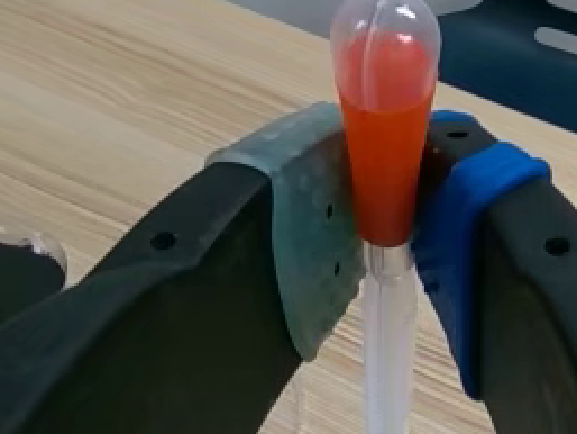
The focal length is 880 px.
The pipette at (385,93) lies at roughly 8.6 centimetres from the camera.
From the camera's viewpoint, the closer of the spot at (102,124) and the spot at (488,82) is the spot at (102,124).
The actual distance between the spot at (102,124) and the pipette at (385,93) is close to 46.8 centimetres.
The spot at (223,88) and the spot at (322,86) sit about 6.3 centimetres from each other.
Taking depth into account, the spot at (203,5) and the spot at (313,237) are 55.7 centimetres apart.
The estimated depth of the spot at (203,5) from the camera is 63.6 centimetres.
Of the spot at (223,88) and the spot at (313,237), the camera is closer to the spot at (313,237).
